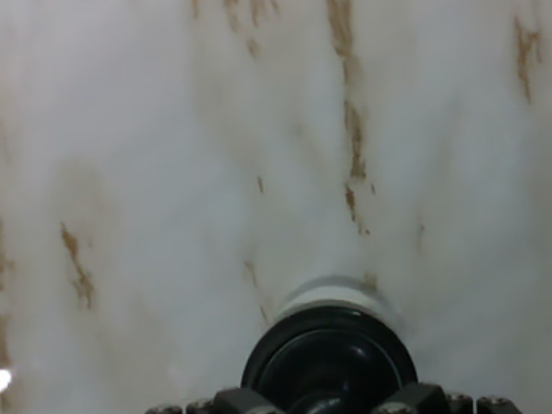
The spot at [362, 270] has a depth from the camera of 350mm.
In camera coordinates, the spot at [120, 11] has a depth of 361mm.
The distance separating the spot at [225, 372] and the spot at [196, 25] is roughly 178mm.
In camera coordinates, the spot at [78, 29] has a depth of 364mm.
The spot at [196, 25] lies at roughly 358mm from the camera.
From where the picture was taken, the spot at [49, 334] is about 366mm away.
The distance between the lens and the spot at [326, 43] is 351mm.
